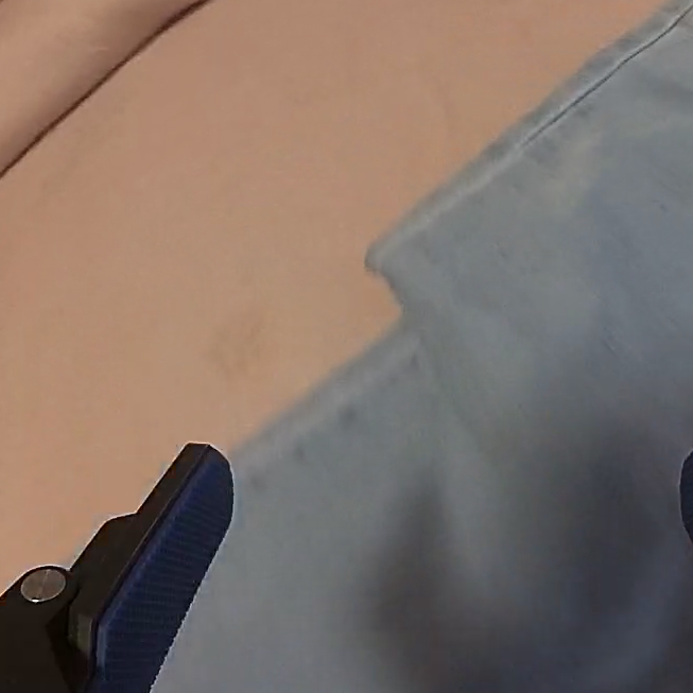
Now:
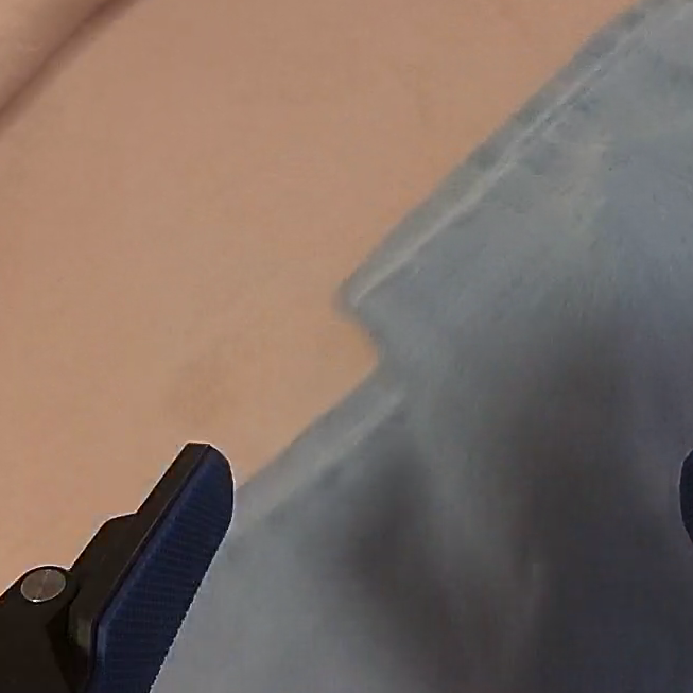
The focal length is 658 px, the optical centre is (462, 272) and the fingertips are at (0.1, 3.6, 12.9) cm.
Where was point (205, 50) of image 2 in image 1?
[261, 57]
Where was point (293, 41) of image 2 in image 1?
[339, 51]
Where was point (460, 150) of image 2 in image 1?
[476, 143]
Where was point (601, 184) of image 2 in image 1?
[592, 172]
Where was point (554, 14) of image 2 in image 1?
[564, 35]
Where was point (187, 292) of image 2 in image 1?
[234, 258]
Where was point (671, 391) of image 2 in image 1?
[646, 345]
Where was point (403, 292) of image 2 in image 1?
[421, 255]
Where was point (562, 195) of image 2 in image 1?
[558, 180]
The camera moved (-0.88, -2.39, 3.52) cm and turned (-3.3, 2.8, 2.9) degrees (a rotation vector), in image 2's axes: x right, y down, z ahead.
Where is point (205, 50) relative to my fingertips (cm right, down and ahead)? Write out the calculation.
Same point in image 1: (261, 57)
Lens distortion: too large to triangulate
Estimated depth ~ 30.4 cm
Right of the camera ~ -13.1 cm
Down from the camera ~ -11.4 cm
Offset = (right, down, depth) - fingertips = (-13.1, -11.4, 30.4) - (0.1, 3.6, 12.9) = (-13.2, -15.0, 17.5) cm
If I closed now, would that point be between the fingertips? no
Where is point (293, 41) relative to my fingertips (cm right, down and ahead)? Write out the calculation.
Same point in image 1: (339, 51)
Lens distortion: too large to triangulate
Estimated depth ~ 28.1 cm
Right of the camera ~ -7.7 cm
Down from the camera ~ -10.6 cm
Offset = (right, down, depth) - fingertips = (-7.7, -10.6, 28.1) - (0.1, 3.6, 12.9) = (-7.8, -14.2, 15.2) cm
If I closed now, would that point be between the fingertips? no
